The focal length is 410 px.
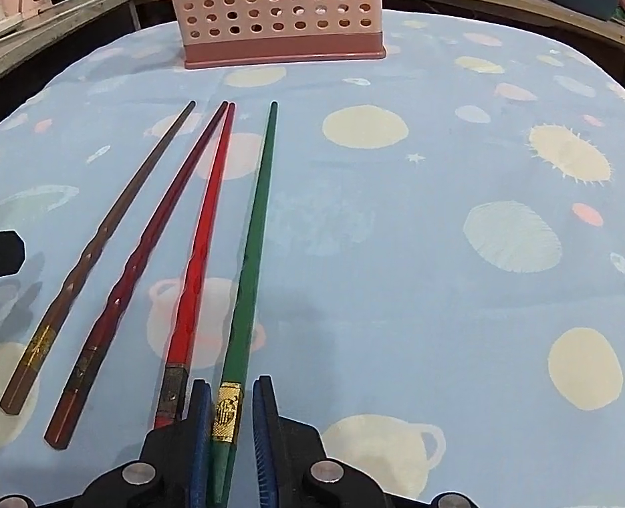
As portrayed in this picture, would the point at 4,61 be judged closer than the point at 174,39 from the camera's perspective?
Yes

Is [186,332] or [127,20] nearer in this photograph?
[186,332]

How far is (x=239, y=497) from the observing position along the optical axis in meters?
0.10

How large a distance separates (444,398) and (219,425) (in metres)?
0.07

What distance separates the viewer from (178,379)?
0.418ft

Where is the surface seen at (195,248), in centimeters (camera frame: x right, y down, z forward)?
(-5.0, -0.2, 17.3)

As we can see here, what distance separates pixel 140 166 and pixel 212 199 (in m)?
0.07

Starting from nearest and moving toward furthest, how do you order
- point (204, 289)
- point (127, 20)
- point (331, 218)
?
1. point (204, 289)
2. point (331, 218)
3. point (127, 20)

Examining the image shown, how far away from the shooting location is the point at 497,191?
0.654 ft

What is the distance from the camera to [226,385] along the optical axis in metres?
0.13

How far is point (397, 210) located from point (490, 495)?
12.7 cm

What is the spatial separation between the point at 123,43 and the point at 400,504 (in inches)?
23.10

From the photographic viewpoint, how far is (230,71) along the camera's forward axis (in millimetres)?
329

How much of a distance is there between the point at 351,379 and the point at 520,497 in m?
0.07

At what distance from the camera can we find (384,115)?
25.7 cm

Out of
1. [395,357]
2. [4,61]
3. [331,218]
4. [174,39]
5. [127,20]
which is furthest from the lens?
[127,20]

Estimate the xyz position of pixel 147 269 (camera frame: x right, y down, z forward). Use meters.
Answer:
(-0.071, 0.006, 0.168)

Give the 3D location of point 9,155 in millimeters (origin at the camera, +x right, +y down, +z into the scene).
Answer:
(-243, -89, 267)

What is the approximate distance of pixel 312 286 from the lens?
0.16 metres

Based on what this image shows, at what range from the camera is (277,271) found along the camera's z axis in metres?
0.17

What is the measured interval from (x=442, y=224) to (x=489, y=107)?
0.15 meters

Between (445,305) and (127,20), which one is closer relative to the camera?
(445,305)

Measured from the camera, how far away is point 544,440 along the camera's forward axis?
111mm
